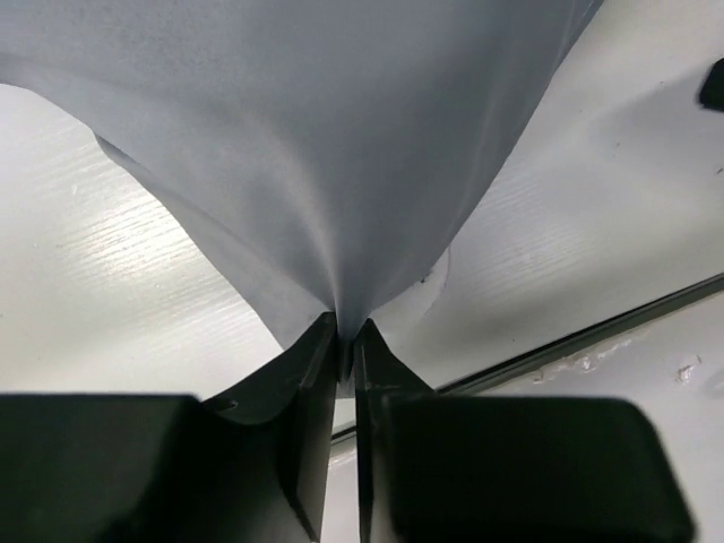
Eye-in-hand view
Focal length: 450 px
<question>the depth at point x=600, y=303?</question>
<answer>26.1cm</answer>
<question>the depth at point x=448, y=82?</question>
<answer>20.1cm</answer>
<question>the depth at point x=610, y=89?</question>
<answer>23.8cm</answer>
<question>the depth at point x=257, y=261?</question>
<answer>22.5cm</answer>
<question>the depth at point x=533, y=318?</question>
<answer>26.1cm</answer>
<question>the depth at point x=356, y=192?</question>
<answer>18.8cm</answer>
